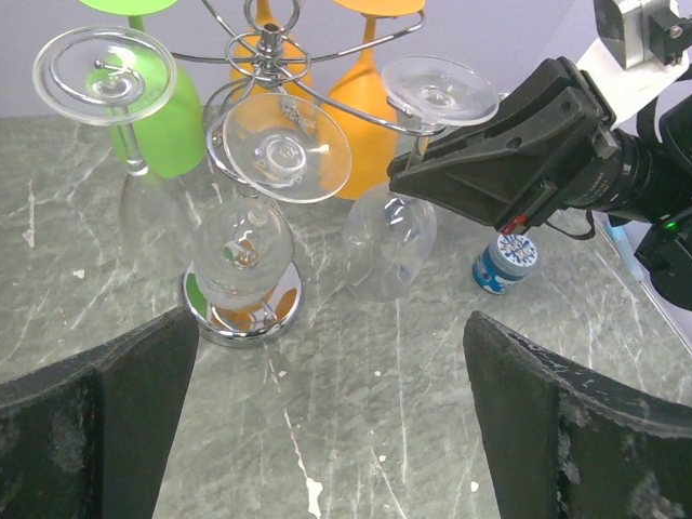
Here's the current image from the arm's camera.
Prompt: Which has the larger depth value, the surface at (x=607, y=371) or the surface at (x=597, y=143)?
Response: the surface at (x=607, y=371)

Prompt: What is the depth separation between the surface at (x=451, y=96) and the surface at (x=9, y=131), the farther of the two, in centimetres?
Response: 34.6 cm

Prompt: Distance, the surface at (x=511, y=322) to the surface at (x=333, y=137), in centimetres?
Response: 46.8 cm

Prompt: Could you estimate how far the surface at (x=333, y=137) is from the camera, in centimetres?
Response: 26.1 cm

Prompt: Answer this for the image: the surface at (x=511, y=322) closer to the camera than the surface at (x=104, y=116)?
Response: no

